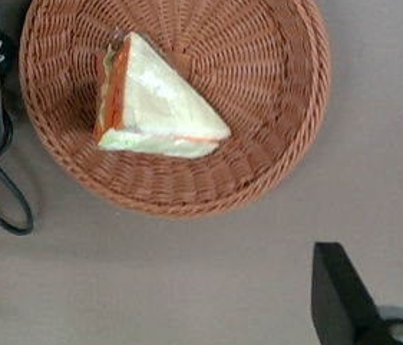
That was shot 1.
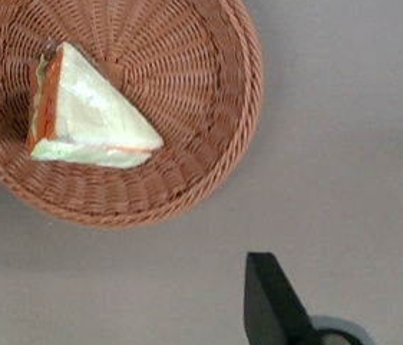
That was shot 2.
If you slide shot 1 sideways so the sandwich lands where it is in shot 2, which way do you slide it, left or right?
Left.

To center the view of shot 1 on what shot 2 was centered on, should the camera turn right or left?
Right.

